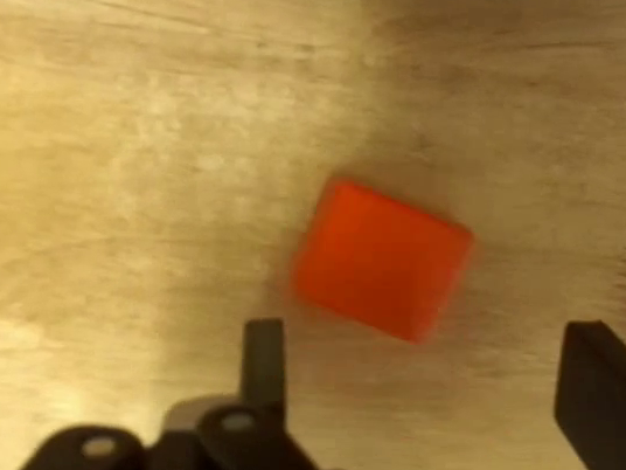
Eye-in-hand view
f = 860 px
will need to grip the red block @ <380, 261>, how wide is it
A: 0.035 metres
B: 0.016 metres
C: 0.011 metres
D: 0.023 metres
Answer:
A
In this picture, how far from the camera is the red block @ <380, 261>?
A: 0.195 metres
B: 0.547 metres
C: 0.327 metres
Answer:
A
